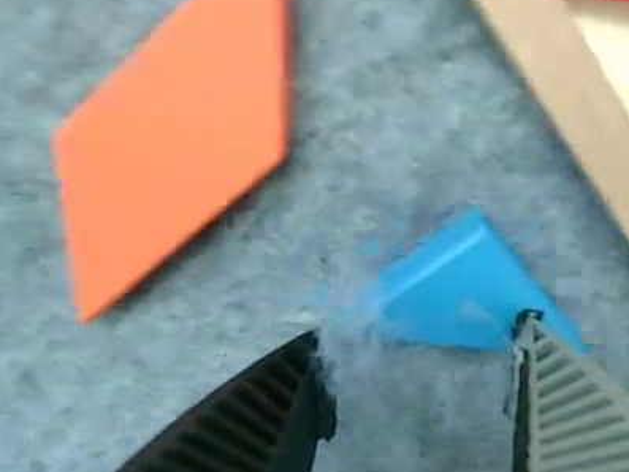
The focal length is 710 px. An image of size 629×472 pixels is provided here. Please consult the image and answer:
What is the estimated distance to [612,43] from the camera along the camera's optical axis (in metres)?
0.100

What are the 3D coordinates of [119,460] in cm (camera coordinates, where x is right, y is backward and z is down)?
(-3.9, -14.8, 4.5)

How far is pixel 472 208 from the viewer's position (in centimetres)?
11.7

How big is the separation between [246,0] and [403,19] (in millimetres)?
24

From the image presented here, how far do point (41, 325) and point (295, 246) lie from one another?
4.9 centimetres

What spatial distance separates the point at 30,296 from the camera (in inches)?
5.21

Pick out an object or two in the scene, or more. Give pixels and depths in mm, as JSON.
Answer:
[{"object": "orange parallelogram", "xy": [176, 119], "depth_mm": 106}, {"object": "blue triangle", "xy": [457, 295], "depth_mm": 118}, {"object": "wooden tray", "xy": [604, 152], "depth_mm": 102}]

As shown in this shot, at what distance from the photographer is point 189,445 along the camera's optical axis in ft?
0.321

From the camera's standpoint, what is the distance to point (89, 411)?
14.3 cm

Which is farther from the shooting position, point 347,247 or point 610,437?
point 347,247

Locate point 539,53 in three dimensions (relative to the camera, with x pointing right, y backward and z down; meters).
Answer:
(0.031, -0.097, -0.025)

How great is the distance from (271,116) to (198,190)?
0.017 metres

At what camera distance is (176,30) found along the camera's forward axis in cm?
10.0

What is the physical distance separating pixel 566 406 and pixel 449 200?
3.8cm

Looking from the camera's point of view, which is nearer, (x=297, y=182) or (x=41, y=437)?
(x=297, y=182)

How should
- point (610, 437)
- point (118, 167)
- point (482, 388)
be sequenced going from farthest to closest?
point (482, 388), point (118, 167), point (610, 437)

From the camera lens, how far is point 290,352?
4.80 inches

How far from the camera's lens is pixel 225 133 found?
106 mm
